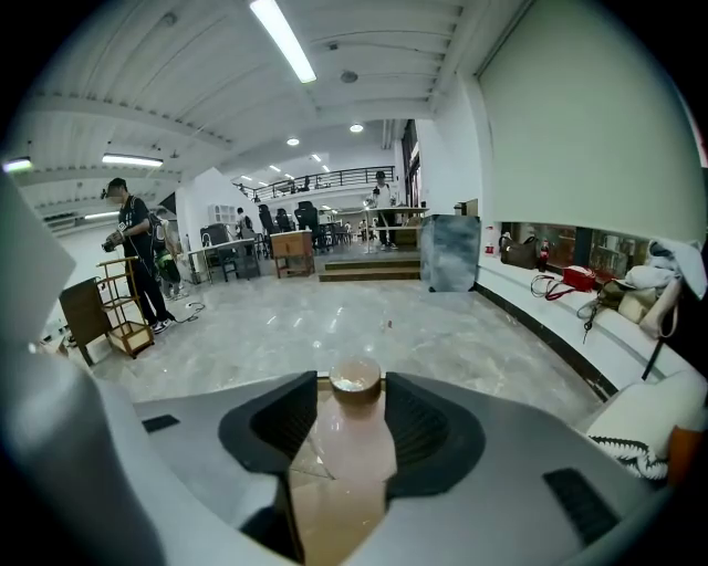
quick q: the spot at pixel x=331, y=262 under 6 m from the cam? -> Yes
closest to cam between the spot at pixel x=457, y=306 and the spot at pixel x=325, y=144? Use a full sentence. -> Of the two, the spot at pixel x=457, y=306 and the spot at pixel x=325, y=144, the one nearest the camera is the spot at pixel x=457, y=306.
Is the spot at pixel x=308, y=316 or the spot at pixel x=375, y=152 the nearer one? Use a full sentence. -> Of the spot at pixel x=308, y=316 and the spot at pixel x=375, y=152, nearest the camera position is the spot at pixel x=308, y=316.
